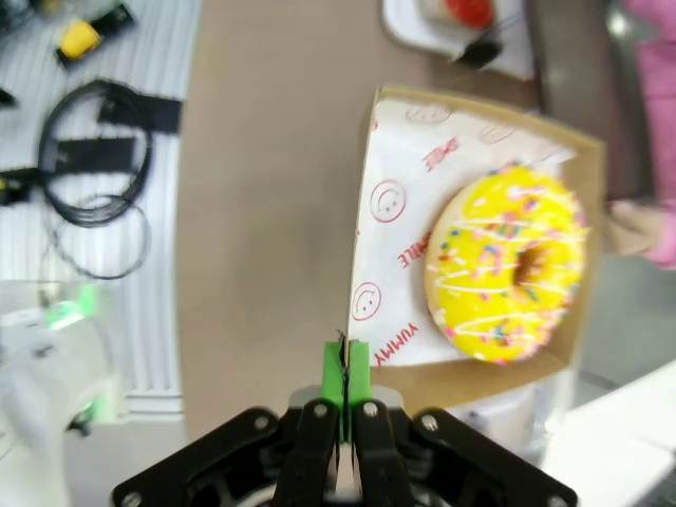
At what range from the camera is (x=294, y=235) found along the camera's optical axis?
0.47 metres

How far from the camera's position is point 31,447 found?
0.27m

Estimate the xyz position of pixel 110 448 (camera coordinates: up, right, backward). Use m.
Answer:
(-0.362, -0.442, -0.587)

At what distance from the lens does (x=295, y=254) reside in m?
0.47

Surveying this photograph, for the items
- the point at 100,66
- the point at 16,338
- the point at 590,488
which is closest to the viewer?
the point at 16,338

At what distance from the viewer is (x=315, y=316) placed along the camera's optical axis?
48.4 centimetres

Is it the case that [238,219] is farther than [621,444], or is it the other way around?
[621,444]

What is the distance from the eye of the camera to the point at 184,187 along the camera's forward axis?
0.43 metres

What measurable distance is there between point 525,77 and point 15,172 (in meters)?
0.85

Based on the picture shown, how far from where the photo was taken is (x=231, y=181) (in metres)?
0.44

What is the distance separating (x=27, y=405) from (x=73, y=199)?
34.2cm

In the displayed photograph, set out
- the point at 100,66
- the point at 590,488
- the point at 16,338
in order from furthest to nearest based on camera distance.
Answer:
1. the point at 590,488
2. the point at 100,66
3. the point at 16,338

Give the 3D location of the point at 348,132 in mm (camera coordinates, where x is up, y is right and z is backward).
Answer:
(168, 12, -480)

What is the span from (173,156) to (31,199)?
25.9 centimetres

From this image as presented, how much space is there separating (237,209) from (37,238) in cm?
36.4

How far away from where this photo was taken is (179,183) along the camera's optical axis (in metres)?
0.42

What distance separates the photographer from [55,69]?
18.15 inches

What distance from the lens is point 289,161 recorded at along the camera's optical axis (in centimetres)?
46.1

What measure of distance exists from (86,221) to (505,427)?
0.78m

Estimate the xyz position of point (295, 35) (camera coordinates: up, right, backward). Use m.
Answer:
(0.302, -0.058, -0.448)

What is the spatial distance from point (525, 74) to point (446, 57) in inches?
6.05

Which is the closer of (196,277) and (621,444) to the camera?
(196,277)
